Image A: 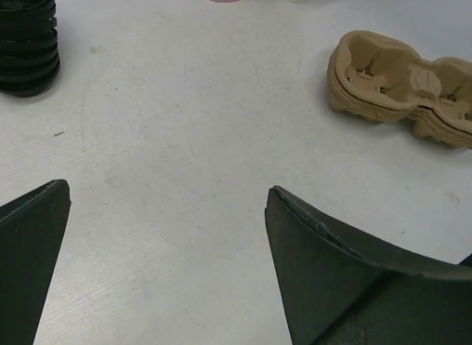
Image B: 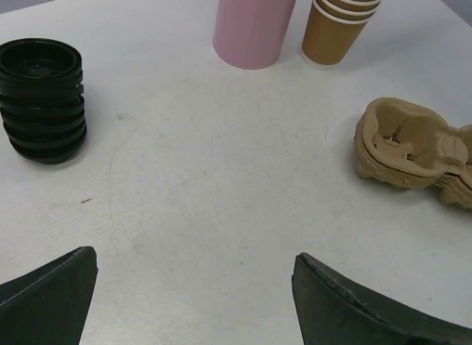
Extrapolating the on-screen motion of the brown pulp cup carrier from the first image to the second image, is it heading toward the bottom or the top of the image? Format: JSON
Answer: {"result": "the bottom"}
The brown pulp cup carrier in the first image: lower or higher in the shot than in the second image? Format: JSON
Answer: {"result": "higher"}
